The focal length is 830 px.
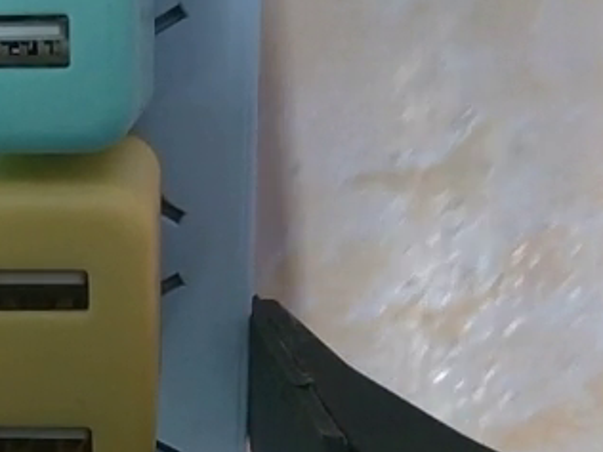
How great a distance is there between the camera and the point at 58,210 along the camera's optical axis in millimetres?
82

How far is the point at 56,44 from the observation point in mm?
78

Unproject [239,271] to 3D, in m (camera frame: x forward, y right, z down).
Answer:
(0.132, -0.010, 0.007)

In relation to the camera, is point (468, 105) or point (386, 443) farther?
point (468, 105)

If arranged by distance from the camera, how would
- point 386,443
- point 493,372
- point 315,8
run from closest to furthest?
point 386,443 → point 315,8 → point 493,372

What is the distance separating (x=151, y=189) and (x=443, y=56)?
3.21 inches

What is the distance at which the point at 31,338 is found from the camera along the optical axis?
0.278 ft

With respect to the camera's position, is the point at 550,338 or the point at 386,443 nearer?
the point at 386,443

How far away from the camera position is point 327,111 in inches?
6.10

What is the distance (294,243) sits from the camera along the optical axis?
161mm

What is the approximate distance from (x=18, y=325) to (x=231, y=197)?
5.0 cm

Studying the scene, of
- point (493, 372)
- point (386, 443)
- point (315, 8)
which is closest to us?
point (386, 443)

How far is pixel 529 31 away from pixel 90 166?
0.316 ft

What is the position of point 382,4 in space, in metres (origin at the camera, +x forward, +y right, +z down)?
(0.151, 0.014, -0.040)

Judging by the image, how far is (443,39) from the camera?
0.504 feet

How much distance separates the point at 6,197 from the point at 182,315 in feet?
0.18

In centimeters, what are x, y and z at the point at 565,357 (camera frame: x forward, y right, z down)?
(17.1, 5.0, 2.5)

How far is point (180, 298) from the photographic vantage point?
0.13 m

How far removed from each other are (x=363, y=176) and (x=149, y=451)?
8.1 cm

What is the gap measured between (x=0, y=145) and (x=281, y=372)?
48mm

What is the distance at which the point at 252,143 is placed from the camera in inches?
5.04

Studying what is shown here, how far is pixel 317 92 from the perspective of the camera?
0.506 ft

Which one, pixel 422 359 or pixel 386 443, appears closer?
pixel 386 443
